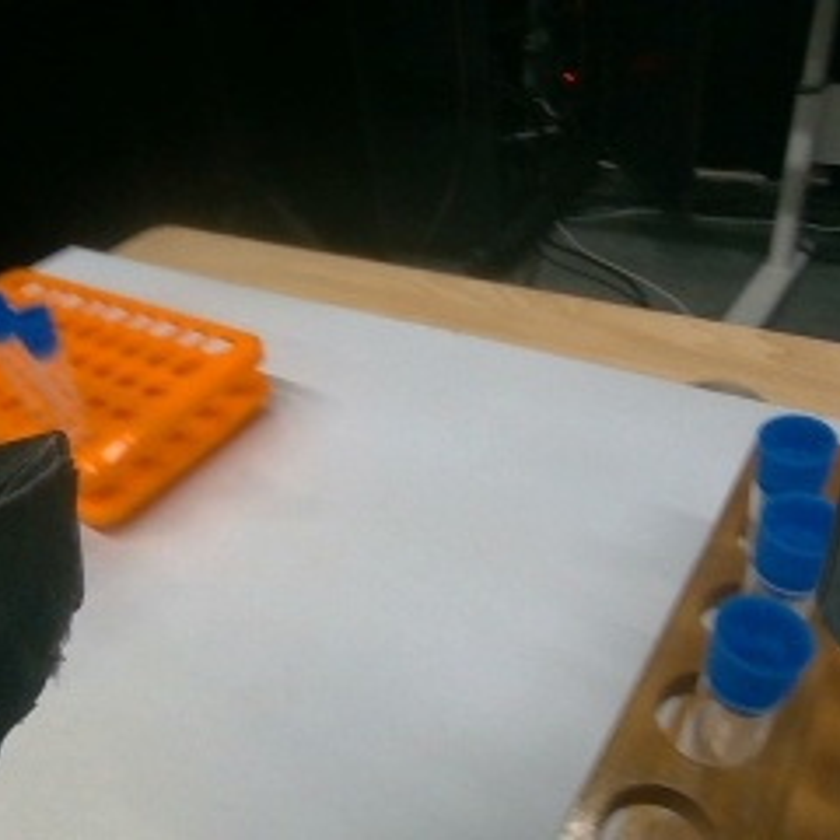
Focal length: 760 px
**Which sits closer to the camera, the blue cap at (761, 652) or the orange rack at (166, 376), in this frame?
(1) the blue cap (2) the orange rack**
1

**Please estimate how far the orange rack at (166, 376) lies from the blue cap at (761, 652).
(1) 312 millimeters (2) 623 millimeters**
1

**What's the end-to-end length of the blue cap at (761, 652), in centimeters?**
2.1 centimeters

